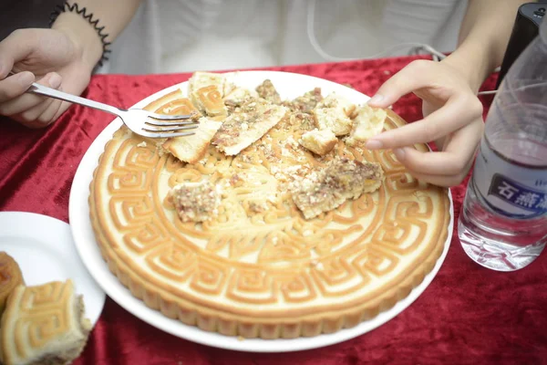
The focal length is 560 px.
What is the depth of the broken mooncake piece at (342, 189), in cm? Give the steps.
Opposite edges: (293, 203), (379, 165)
Real size ≈ 7.3 cm
Apparent size = sqrt((379 - 293)^2 + (203 - 165)^2) = 94 px
Depth = focal length * real size / apparent size = 560 * 7.3 / 94 = 43.5 cm
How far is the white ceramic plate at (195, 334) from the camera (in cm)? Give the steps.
Opposite edges: (68, 211), (453, 211)
Real size ≈ 27.1 cm
Apparent size = 453 - 68 = 385 px
Depth = focal length * real size / apparent size = 560 * 27.1 / 385 = 39.4 cm
